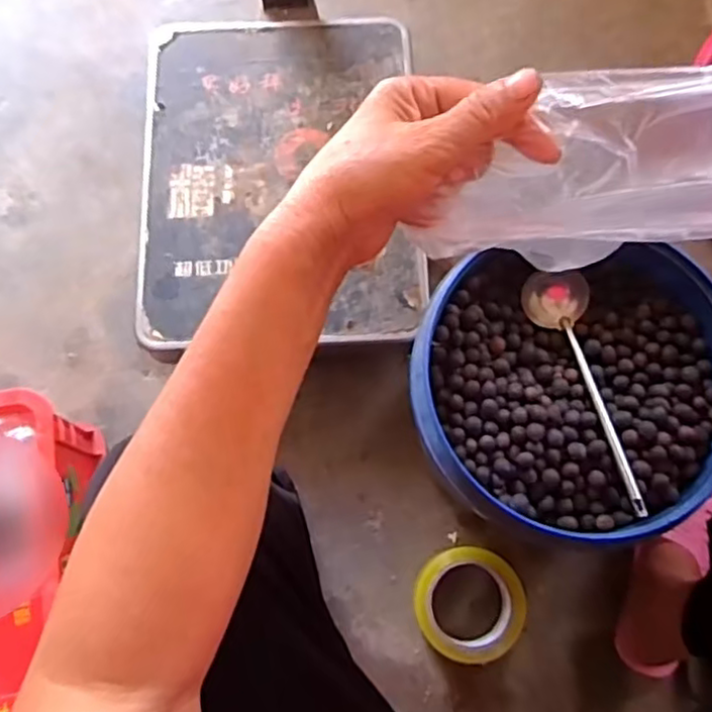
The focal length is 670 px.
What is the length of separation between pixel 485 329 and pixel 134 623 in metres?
0.39

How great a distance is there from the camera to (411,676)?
2.303 feet

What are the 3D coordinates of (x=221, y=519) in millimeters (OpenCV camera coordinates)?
(-55, 67, 274)

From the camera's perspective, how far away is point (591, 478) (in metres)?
0.53

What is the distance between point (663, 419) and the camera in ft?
1.76

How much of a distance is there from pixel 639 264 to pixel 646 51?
51.4cm

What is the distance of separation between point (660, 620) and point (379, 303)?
425 millimetres

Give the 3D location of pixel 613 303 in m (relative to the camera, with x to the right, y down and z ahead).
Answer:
(0.233, -0.048, 0.605)

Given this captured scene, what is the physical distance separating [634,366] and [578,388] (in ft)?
0.18

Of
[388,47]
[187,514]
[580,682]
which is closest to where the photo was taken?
[187,514]

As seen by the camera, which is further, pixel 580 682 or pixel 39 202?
pixel 39 202

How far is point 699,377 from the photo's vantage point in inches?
21.88

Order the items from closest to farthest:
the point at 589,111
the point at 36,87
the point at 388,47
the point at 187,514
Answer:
the point at 187,514, the point at 589,111, the point at 388,47, the point at 36,87

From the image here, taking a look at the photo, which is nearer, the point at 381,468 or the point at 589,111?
the point at 589,111

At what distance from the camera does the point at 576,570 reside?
71.1 centimetres

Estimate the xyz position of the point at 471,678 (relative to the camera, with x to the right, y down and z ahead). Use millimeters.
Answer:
(120, 335, 698)

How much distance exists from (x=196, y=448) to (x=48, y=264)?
0.66 meters

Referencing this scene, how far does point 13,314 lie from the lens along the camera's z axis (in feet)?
2.66

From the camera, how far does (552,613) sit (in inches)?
27.97

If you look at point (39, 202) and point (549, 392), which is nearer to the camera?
point (549, 392)

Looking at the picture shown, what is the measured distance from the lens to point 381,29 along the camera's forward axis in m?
0.80

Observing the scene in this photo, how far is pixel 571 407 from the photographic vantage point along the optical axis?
54.7 centimetres

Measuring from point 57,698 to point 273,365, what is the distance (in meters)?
0.15
